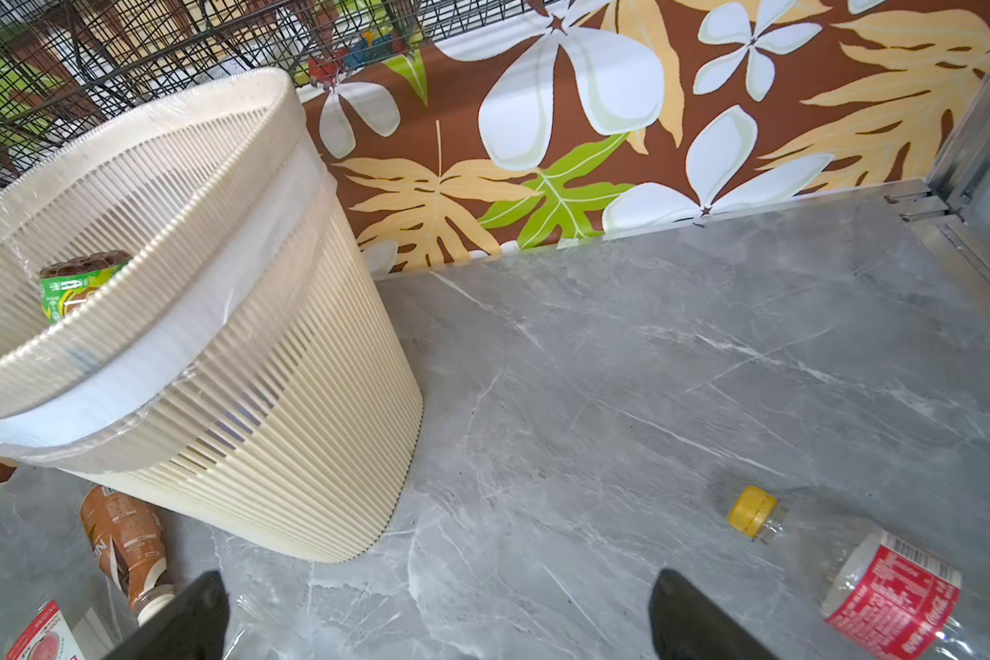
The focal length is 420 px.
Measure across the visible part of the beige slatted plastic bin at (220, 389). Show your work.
True size: about 25.2 cm
Opposite edges: (94, 479), (229, 78)
Size in pixels = sqrt((229 - 94)^2 + (479 - 78)^2) = 423 px
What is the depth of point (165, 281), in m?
0.165
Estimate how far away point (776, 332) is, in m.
0.381
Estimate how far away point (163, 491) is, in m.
0.232
